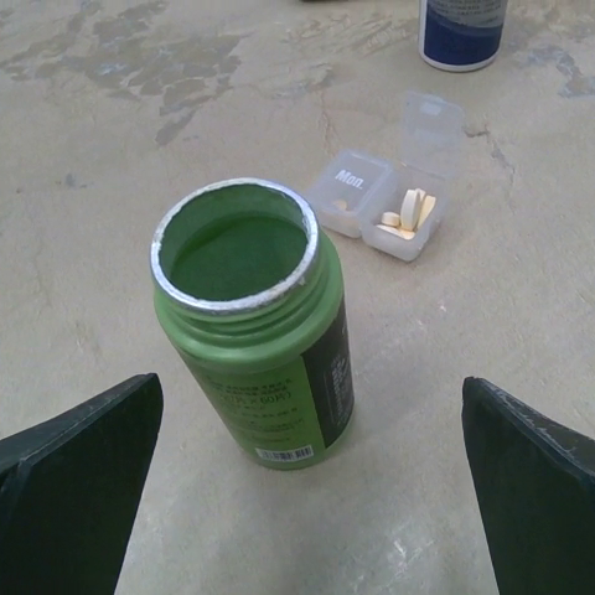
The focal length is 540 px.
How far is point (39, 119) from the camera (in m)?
0.332
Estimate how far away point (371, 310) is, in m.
0.236
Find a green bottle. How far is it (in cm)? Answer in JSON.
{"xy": [246, 267], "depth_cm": 15.8}
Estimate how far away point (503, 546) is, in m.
0.112
